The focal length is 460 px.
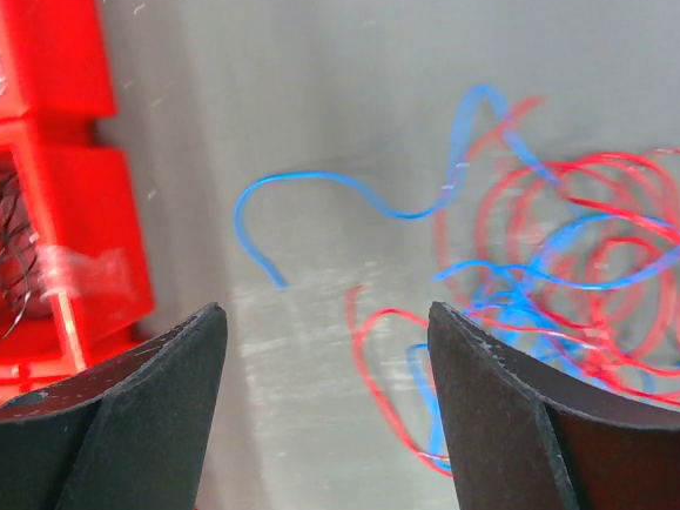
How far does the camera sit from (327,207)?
259mm

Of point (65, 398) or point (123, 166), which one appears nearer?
point (65, 398)

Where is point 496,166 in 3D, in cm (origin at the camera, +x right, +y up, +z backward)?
(8.1, 4.6, -23.8)

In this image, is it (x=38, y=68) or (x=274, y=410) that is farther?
(x=274, y=410)

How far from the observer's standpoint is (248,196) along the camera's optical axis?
267 mm

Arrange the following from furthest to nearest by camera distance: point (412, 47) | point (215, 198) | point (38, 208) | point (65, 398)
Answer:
point (215, 198), point (412, 47), point (38, 208), point (65, 398)

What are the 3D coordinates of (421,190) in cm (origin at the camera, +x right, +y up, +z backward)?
(4.3, 3.4, -24.7)

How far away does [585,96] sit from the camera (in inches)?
8.80

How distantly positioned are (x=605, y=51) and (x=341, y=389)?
227 mm

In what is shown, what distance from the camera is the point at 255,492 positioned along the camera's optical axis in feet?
0.993

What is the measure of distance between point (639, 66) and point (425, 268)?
142 mm

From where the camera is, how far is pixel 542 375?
8.9cm

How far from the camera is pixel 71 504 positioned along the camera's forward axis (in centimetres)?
6.2

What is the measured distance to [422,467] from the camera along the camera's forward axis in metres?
0.276

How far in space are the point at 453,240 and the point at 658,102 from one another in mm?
116

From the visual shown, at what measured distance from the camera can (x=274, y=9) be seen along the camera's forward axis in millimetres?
246

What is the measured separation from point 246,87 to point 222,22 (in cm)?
3.8

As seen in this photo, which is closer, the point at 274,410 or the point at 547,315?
the point at 547,315

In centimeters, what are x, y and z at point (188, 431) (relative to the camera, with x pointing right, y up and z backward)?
(-3.6, -4.2, -10.9)

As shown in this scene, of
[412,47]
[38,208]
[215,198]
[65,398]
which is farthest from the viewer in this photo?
[215,198]

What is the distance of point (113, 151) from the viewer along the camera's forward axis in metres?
0.269

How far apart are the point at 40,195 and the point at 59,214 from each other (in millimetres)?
12

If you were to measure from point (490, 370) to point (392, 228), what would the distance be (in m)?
0.166
